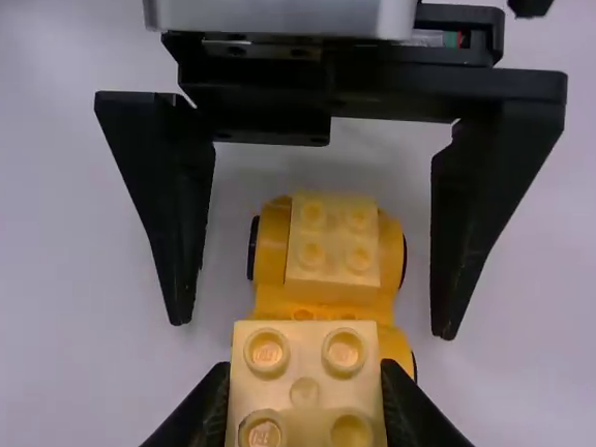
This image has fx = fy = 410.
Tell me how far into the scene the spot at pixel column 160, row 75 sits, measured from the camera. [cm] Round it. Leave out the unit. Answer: 24
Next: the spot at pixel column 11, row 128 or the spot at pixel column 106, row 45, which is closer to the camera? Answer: spot at pixel column 11, row 128
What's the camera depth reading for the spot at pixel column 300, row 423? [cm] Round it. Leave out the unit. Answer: 8
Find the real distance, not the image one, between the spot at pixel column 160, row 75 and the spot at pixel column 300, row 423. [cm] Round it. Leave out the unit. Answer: 22
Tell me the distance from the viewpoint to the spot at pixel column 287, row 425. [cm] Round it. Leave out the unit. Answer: 8
